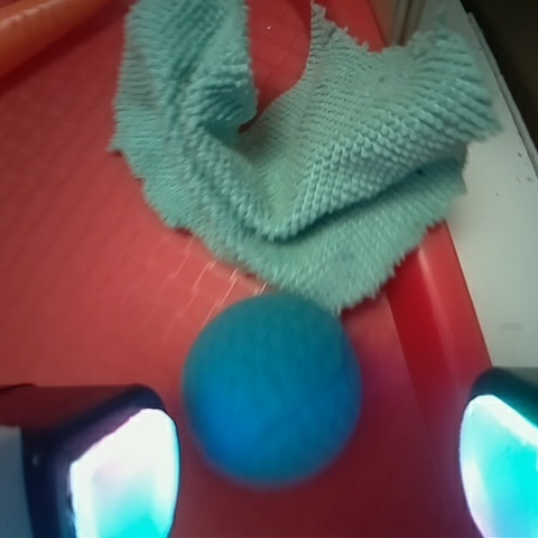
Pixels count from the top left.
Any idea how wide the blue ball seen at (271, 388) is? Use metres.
0.038 metres
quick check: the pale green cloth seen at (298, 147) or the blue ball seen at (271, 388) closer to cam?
The blue ball
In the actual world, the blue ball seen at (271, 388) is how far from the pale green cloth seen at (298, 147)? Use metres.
0.059 metres
